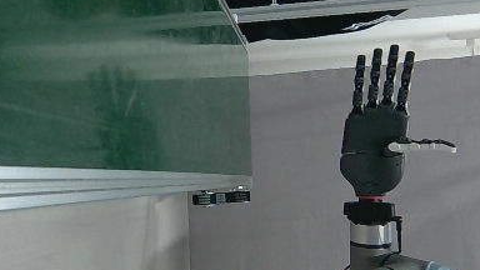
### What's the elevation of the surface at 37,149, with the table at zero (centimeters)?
0.0

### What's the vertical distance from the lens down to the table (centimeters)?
12.3

